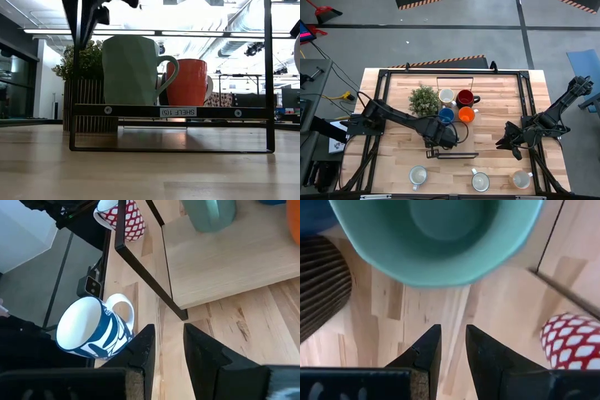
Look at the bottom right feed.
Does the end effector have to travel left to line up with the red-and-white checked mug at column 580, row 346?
no
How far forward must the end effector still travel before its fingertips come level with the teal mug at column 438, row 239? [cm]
Looks like 8.3 centimetres.
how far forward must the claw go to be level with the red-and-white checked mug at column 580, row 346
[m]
The red-and-white checked mug at column 580, row 346 is 0.052 metres ahead.
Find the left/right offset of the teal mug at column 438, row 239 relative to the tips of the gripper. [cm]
That's 1.1 centimetres left.
